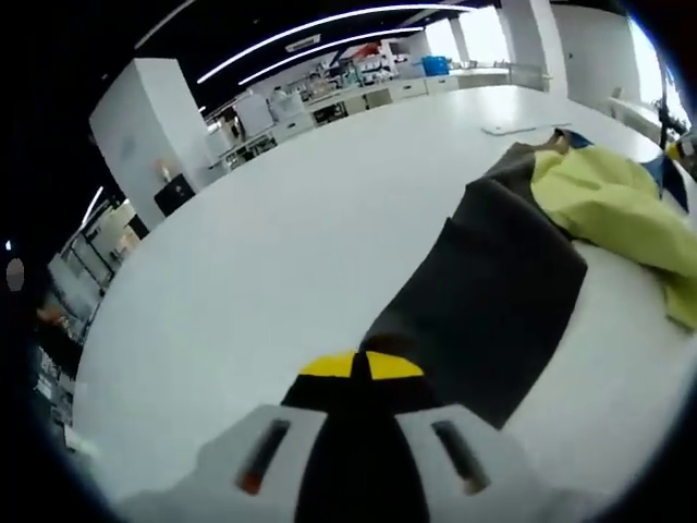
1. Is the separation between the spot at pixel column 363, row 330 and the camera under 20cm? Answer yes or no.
yes
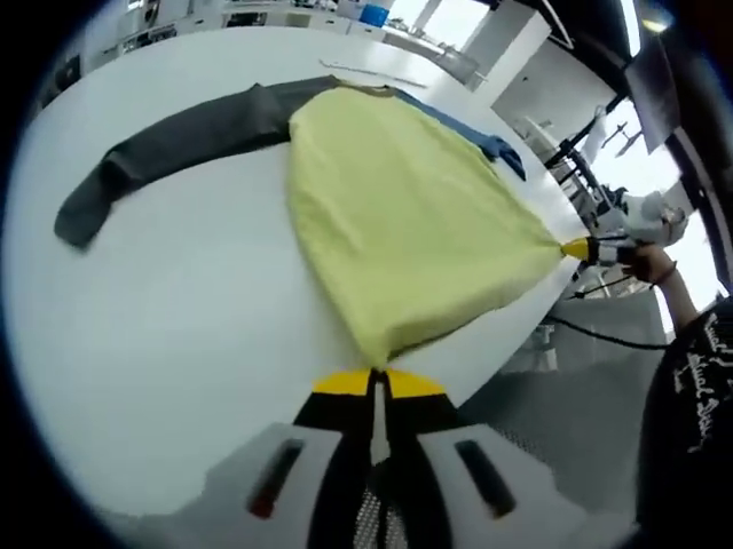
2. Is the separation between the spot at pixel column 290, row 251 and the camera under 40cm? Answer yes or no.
yes
